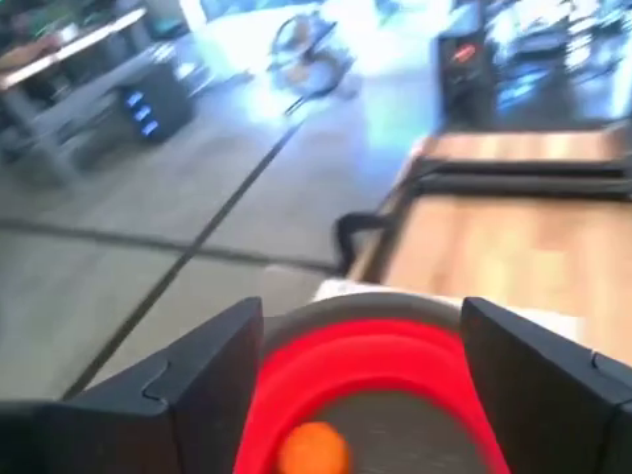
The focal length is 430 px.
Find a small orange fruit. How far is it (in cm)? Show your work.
Position in the image: (314, 448)
Opposite edges: (280, 448), (347, 448)
Span in pixels = 347 - 280 = 67 px
Actual span: about 4.1 cm
Depth = focal length * actual span / span in pixels = 430 * 4.1 / 67 = 26.3 cm
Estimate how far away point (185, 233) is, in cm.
218.1
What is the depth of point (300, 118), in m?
2.891
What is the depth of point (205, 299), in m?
1.782
